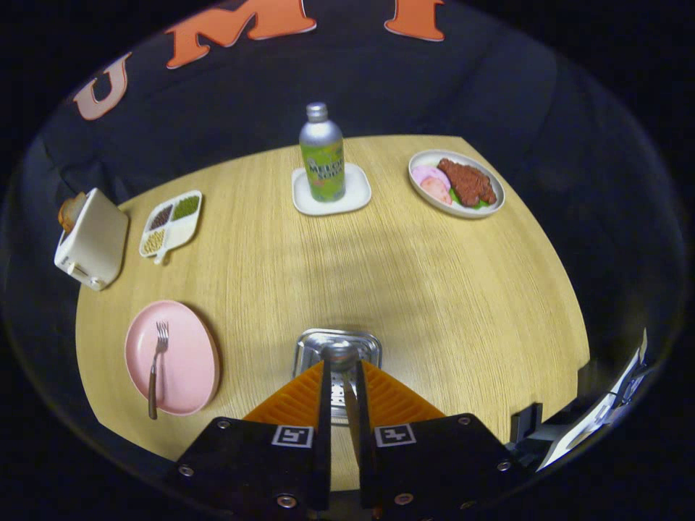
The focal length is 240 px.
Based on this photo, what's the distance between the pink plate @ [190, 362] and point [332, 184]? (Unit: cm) 37.8 cm
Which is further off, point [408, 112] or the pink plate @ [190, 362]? point [408, 112]
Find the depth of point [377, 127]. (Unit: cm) 55.0 cm
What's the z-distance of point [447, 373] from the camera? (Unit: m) 0.251 m
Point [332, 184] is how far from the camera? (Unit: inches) 13.9 in
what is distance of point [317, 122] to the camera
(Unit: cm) 25.6 cm
